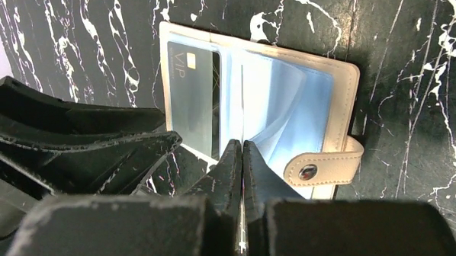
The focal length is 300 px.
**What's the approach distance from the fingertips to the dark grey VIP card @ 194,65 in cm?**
About 8.6 cm

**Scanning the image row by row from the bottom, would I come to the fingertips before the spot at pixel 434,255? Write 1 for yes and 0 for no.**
0

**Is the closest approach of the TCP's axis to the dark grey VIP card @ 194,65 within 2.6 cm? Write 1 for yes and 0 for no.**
0

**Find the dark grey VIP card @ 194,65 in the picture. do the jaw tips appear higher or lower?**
Lower

